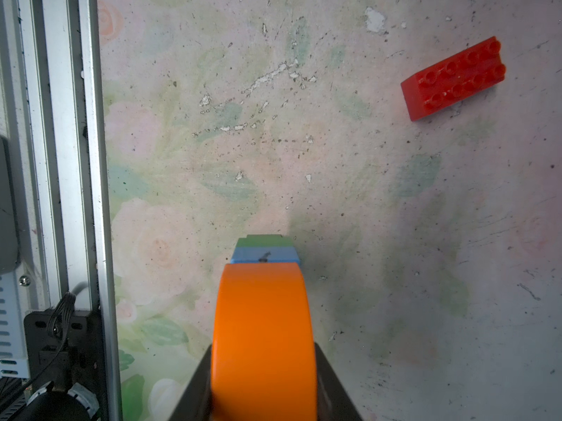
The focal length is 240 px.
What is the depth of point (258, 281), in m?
0.086
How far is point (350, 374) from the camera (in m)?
0.249
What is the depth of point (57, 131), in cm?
21.3
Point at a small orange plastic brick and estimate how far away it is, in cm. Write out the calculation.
Location: (473, 71)
Endpoints: (445, 59), (463, 99)
Size in pixels = √((463 − 445)² + (99 − 59)²) = 44 px
True size ≈ 3.2 cm
Depth = focal length × true size ÷ size in pixels = 240 × 3.2 ÷ 44 = 17.5 cm
